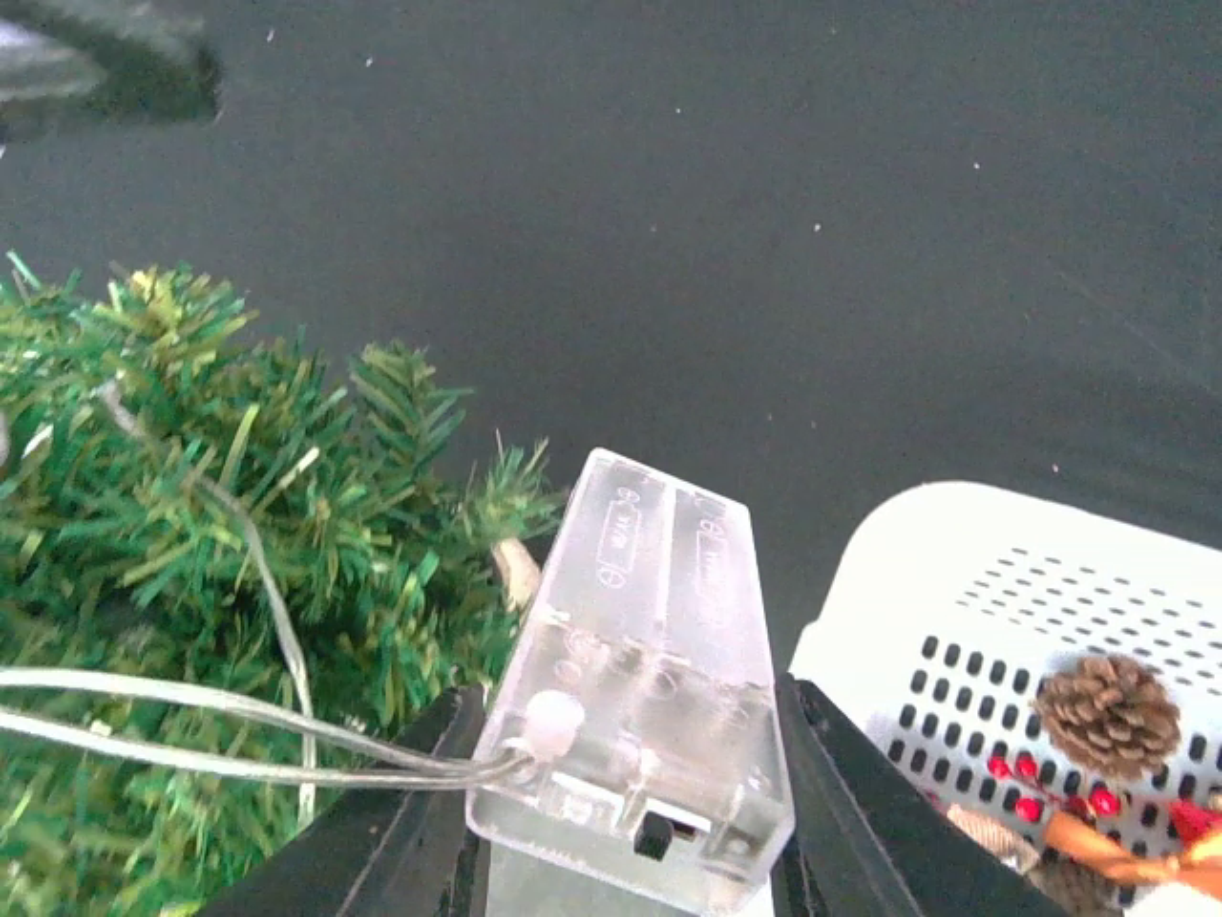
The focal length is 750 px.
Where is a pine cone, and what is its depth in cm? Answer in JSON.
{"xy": [1104, 711], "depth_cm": 27.8}
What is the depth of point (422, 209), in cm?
44.2
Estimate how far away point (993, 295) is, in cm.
35.4
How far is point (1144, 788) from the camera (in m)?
0.292
